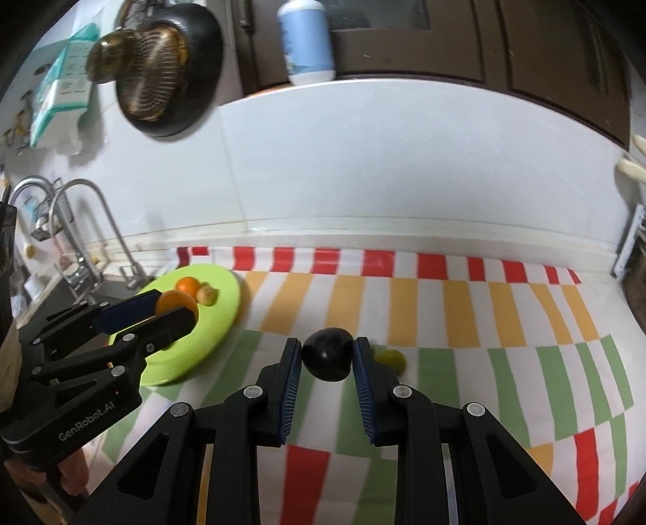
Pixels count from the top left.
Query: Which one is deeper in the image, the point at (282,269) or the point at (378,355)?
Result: The point at (282,269)
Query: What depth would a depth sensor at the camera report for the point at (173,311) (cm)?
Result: 13.0 centimetres
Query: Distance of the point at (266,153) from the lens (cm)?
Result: 29.9 centimetres
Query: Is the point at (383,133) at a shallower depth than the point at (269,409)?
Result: No
